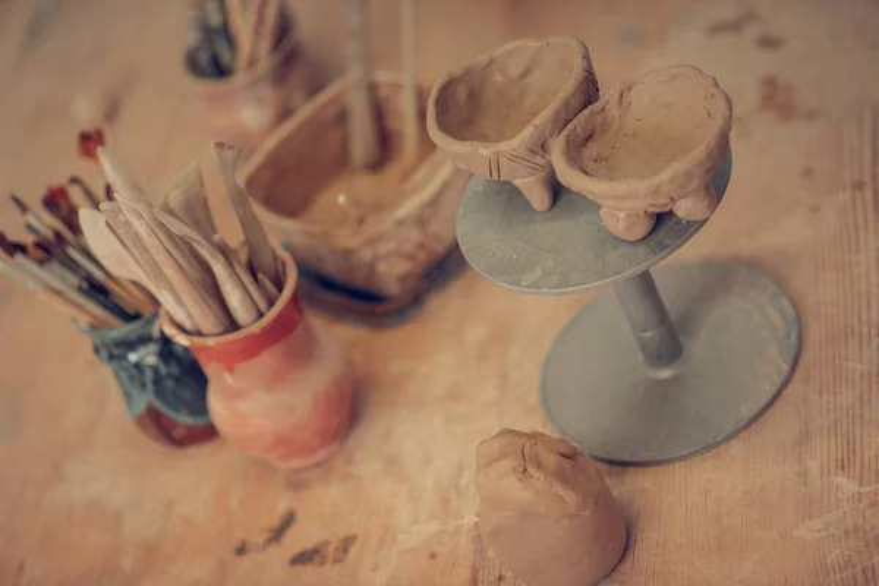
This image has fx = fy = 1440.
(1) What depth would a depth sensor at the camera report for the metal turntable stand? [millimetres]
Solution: 944 mm.
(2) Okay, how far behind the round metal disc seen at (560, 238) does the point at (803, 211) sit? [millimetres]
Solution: 159 mm.
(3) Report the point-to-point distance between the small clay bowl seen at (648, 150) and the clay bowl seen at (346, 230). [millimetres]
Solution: 281 mm.
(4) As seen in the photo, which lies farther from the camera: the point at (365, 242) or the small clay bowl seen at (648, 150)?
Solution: The point at (365, 242).
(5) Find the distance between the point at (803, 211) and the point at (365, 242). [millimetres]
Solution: 313 mm.
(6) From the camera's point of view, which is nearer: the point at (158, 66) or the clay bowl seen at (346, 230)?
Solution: The clay bowl seen at (346, 230).
